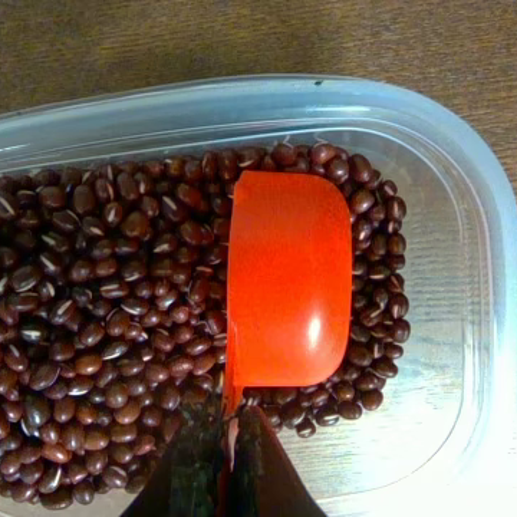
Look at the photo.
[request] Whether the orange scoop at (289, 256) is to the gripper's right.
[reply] yes
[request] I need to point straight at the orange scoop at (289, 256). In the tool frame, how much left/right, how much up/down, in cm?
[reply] right 1.3 cm, up 2.6 cm
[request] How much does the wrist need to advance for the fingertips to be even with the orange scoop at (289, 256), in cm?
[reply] 2.8 cm
